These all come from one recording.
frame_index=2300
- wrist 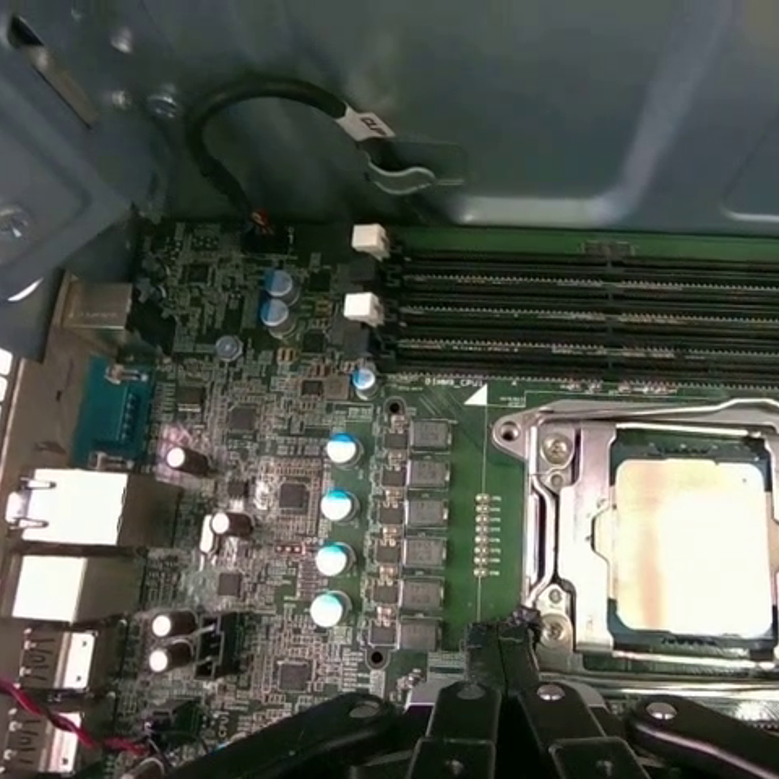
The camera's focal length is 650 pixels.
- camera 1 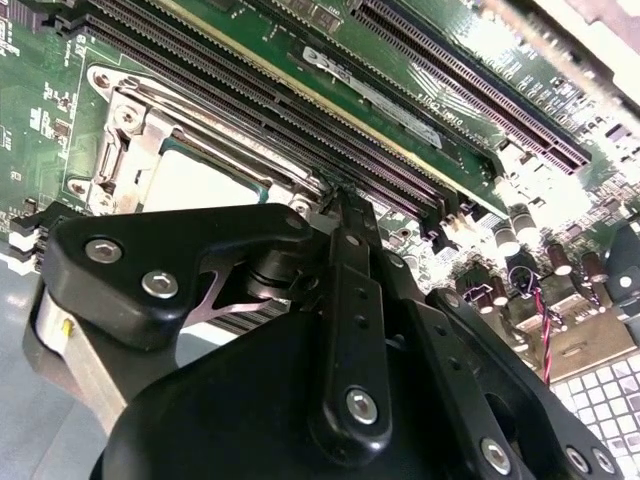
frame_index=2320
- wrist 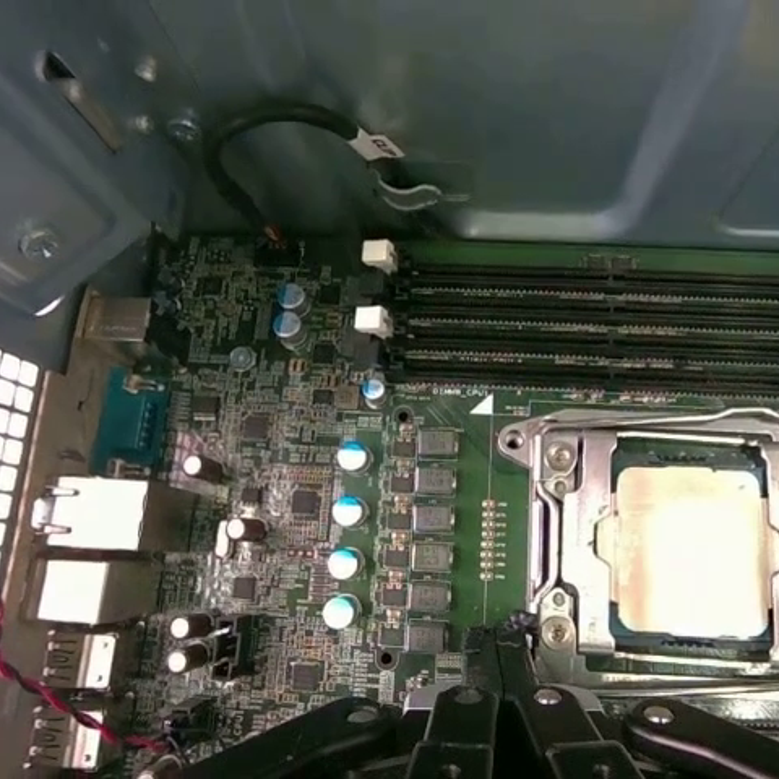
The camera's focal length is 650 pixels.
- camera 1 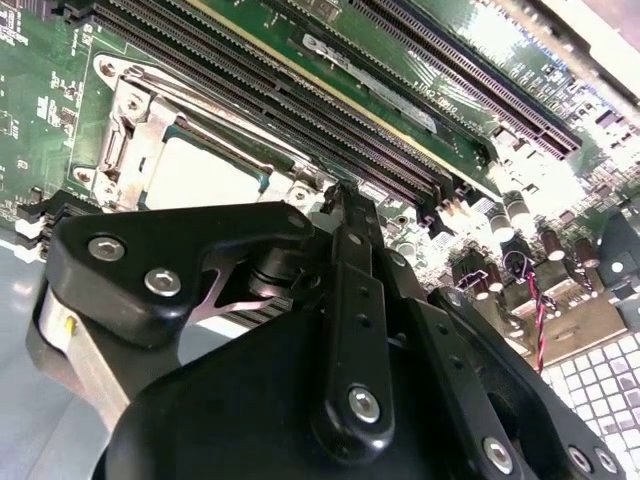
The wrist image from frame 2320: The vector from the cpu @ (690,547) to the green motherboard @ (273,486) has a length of 11.7 cm.
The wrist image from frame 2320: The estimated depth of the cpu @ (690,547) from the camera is 17.0 cm.
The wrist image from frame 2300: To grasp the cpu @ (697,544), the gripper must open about 4.4 cm.
